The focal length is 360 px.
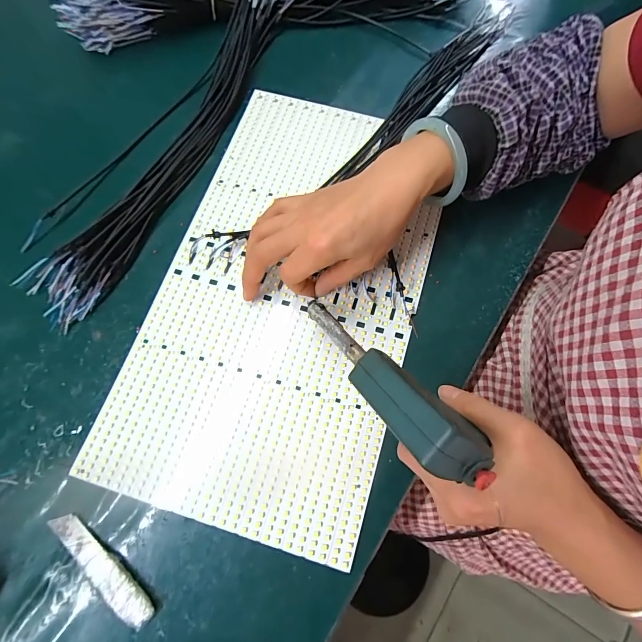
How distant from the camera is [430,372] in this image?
0.31 m

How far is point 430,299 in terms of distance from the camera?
328 mm

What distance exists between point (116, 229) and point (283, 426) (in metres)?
0.24

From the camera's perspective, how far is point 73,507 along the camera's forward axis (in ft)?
0.96

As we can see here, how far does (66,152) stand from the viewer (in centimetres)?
38.7

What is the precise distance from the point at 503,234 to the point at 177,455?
0.36 m

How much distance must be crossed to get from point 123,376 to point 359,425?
0.21 m

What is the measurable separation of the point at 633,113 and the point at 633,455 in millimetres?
278

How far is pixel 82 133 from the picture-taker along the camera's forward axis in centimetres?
39.6

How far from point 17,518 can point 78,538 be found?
5.4 centimetres

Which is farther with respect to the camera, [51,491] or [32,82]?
[32,82]

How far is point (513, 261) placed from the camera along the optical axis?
33.6 cm

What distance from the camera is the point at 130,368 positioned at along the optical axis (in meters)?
0.32

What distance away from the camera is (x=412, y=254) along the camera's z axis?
13.37 inches

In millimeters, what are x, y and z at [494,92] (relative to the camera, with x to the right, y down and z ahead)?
(133, -174, 265)

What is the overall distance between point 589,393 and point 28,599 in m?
0.42

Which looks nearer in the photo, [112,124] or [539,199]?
[539,199]

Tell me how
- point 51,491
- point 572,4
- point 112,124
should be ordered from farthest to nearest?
1. point 572,4
2. point 112,124
3. point 51,491

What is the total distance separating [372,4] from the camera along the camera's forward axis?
431 mm

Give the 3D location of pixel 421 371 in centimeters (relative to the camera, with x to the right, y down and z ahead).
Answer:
(9.0, 4.5, 30.9)

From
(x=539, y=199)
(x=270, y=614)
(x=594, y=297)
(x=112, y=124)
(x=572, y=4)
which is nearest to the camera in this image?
(x=594, y=297)

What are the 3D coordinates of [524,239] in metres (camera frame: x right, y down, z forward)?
(0.202, -0.080, 0.340)

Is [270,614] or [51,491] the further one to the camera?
[51,491]
